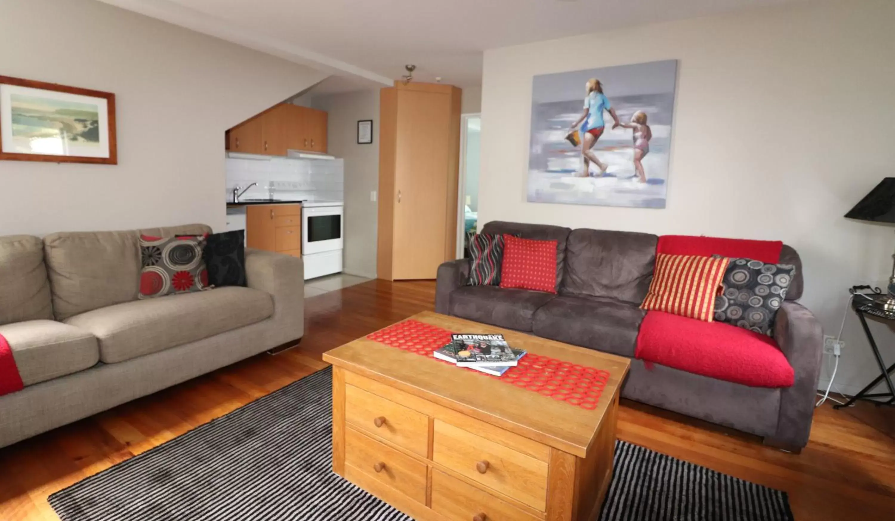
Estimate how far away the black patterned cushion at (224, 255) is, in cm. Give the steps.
Opposite edges: (225, 231), (225, 286)
True size ≈ 36.8 cm
Size in pixels = 286 − 231 = 55 px
Focal length ≈ 470 px
Depth = focal length × true size / size in pixels = 470 × 36.8 / 55 = 314.5 cm
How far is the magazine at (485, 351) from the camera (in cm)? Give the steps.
Opposite edges: (456, 360), (519, 359)
True size ≈ 25.8 cm
Size in pixels = √((519 − 456)² + (360 − 359)²) = 63 px
Depth = focal length × true size / size in pixels = 470 × 25.8 / 63 = 192.5 cm
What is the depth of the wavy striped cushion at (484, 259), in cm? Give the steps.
Opposite edges: (486, 233), (486, 285)
True size ≈ 38.1 cm
Size in pixels = 285 − 233 = 52 px
Depth = focal length × true size / size in pixels = 470 × 38.1 / 52 = 344.4 cm
